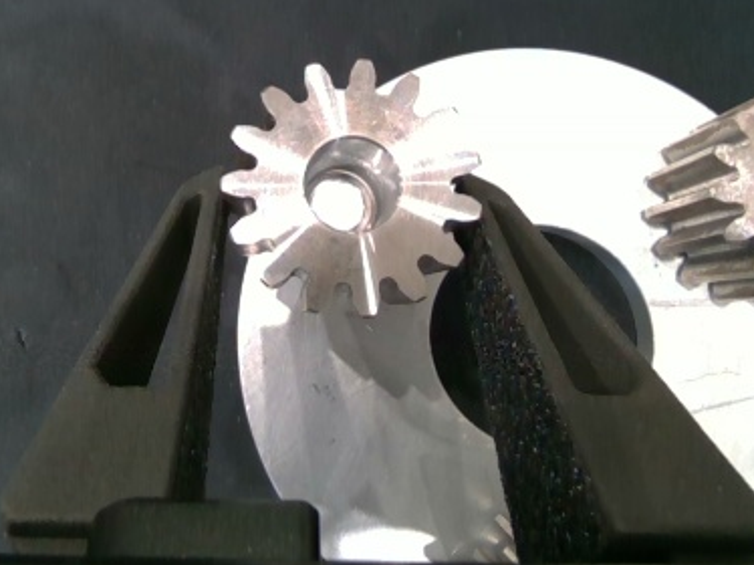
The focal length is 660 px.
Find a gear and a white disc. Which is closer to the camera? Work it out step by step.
Gear: pixel (349, 190), depth ≈ 11.1 cm
White disc: pixel (371, 448), depth ≈ 14.6 cm
Depths: 11.1 < 14.6
Closer: gear
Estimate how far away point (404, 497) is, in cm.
14.4
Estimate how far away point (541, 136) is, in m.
0.157
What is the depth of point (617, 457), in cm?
7.0
